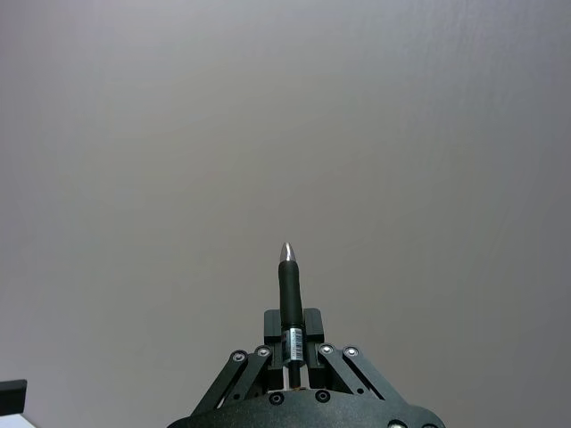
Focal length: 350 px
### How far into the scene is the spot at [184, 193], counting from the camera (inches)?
Somewhere near 14.6 in.

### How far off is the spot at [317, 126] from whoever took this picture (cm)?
Maybe 31.0 cm.

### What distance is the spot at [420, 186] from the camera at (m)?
Somewhere near 0.264 m.

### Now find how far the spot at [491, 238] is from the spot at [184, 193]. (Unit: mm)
Estimated: 282 mm.

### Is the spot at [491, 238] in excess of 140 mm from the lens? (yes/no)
Yes.

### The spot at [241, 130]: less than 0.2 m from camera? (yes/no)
No.

